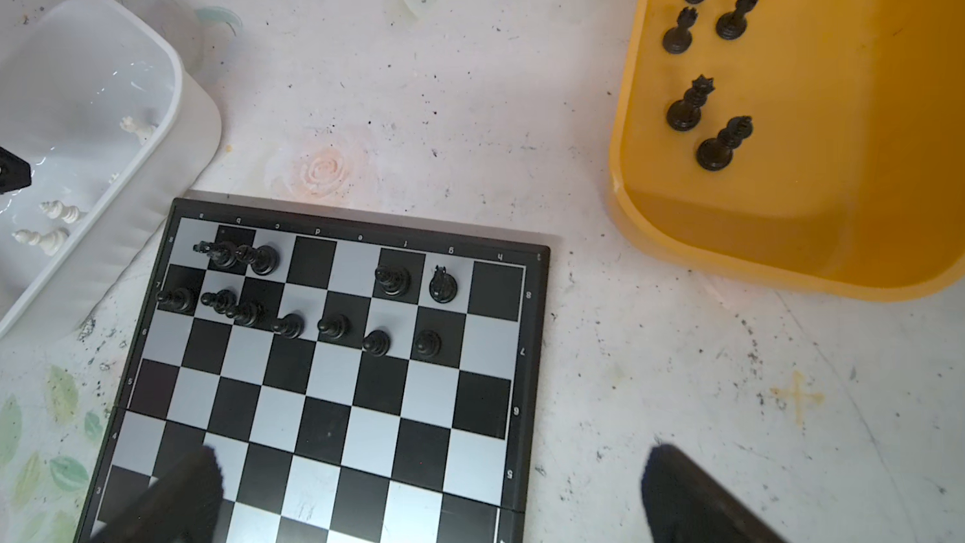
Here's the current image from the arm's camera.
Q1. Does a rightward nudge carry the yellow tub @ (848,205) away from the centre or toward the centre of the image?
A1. Away from the centre.

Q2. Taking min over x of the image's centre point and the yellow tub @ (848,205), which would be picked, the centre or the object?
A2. The centre.

